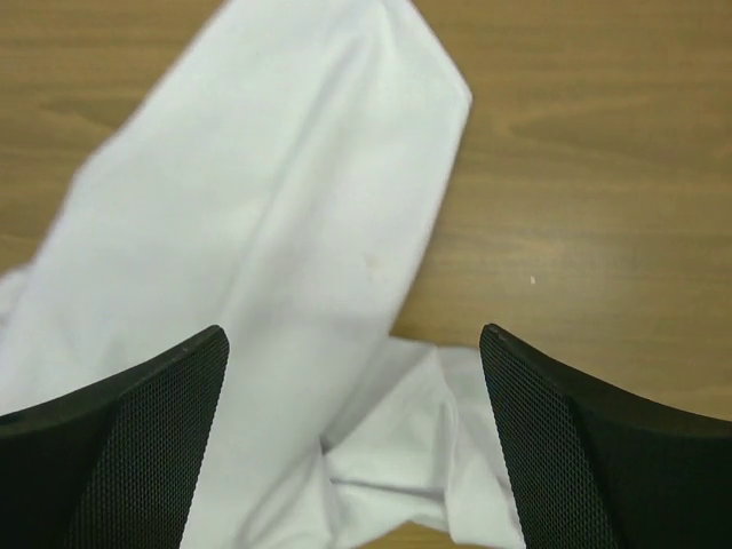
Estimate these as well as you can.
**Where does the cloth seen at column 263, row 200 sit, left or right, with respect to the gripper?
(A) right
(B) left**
(B) left

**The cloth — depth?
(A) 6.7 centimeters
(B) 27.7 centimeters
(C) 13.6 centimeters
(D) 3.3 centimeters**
(B) 27.7 centimeters

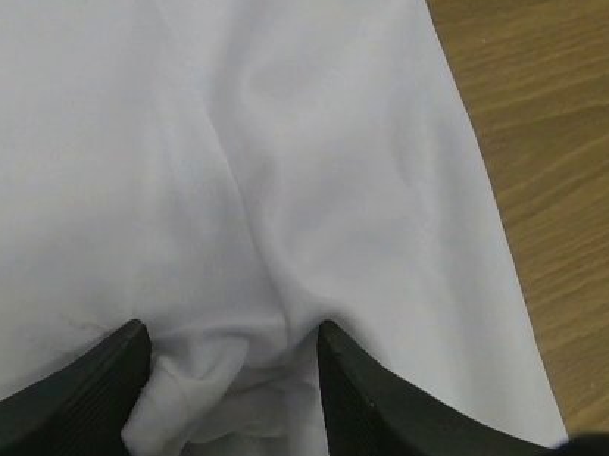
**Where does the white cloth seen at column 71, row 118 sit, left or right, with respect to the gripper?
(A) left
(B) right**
(A) left

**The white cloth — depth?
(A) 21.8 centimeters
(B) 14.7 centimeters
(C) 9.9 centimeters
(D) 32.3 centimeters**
(B) 14.7 centimeters

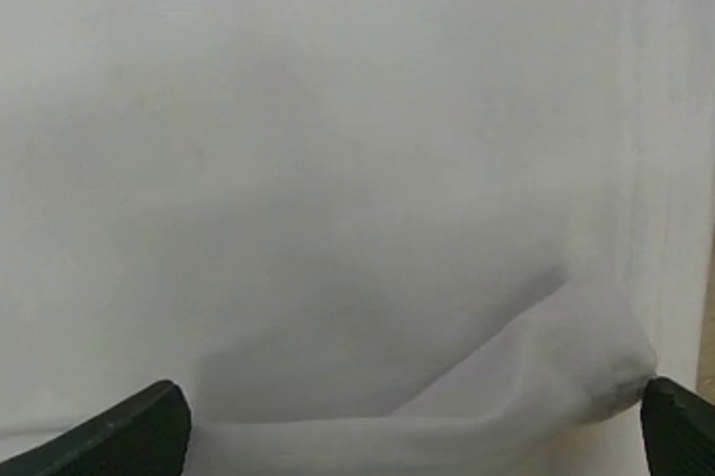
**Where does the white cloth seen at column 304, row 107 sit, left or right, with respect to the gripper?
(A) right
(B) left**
(B) left

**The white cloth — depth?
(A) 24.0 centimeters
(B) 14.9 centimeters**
(B) 14.9 centimeters

